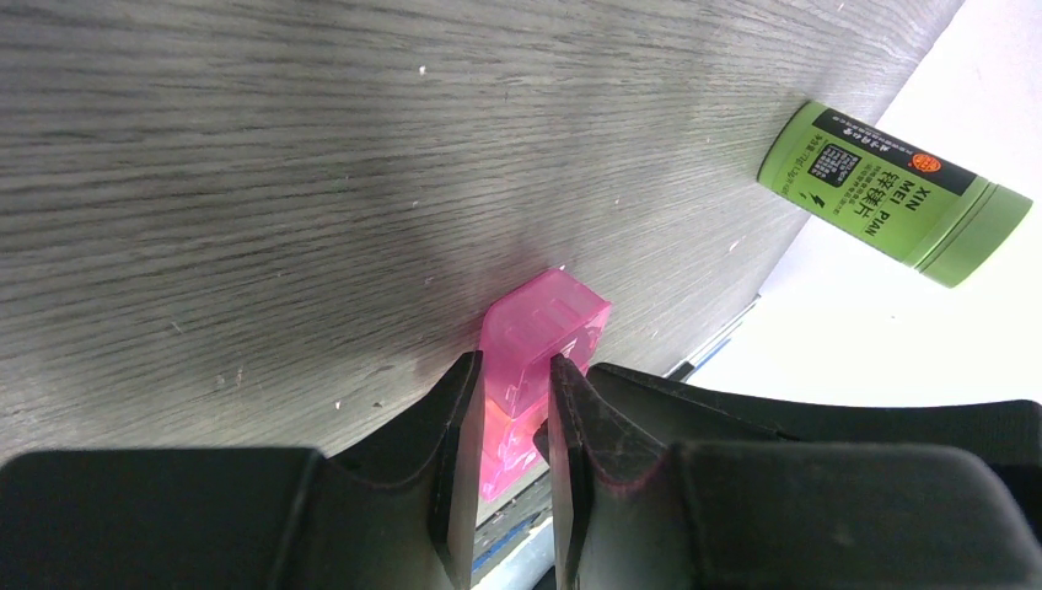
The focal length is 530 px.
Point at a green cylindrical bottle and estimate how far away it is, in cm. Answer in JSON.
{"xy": [935, 215], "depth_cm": 23.1}
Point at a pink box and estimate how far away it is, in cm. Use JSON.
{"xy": [548, 320], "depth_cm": 14.5}
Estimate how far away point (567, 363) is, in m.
0.13
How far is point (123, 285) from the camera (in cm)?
7.0
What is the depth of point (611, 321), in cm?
25.0
